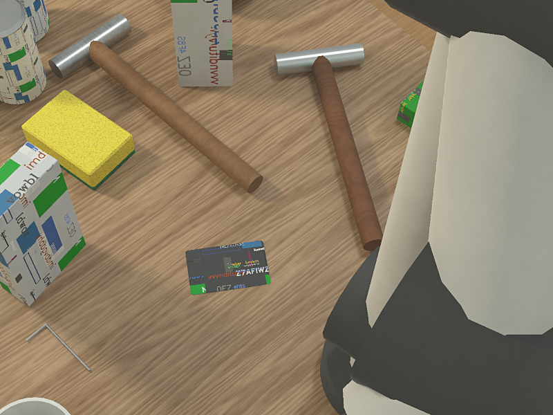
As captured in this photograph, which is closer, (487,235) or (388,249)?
(487,235)

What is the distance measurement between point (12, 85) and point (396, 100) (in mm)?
460

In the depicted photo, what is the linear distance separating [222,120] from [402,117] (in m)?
0.218

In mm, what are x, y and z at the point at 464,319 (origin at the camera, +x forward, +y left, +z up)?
(384, -87, -52)

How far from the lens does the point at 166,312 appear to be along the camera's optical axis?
0.871 m

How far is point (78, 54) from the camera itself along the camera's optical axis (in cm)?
102.0

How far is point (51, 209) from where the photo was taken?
0.806 m

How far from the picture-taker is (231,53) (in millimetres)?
981

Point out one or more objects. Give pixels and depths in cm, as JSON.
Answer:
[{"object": "sponge", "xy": [79, 139], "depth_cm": 94.0}, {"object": "card", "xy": [227, 267], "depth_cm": 90.0}, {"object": "hammer", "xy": [339, 127], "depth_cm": 97.4}, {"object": "hex key", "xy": [61, 342], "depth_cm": 84.7}]

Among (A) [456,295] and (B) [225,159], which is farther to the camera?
(B) [225,159]

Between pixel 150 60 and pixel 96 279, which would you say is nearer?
pixel 96 279

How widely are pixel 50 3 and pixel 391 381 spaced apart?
0.851 metres

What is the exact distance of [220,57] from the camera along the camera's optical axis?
985 millimetres

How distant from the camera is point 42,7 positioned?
1031 mm

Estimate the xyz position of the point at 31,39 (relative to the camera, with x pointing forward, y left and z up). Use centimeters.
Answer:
(94.8, 27.9, 19.1)

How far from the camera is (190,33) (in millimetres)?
949

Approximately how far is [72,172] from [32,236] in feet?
0.524

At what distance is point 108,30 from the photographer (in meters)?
1.039
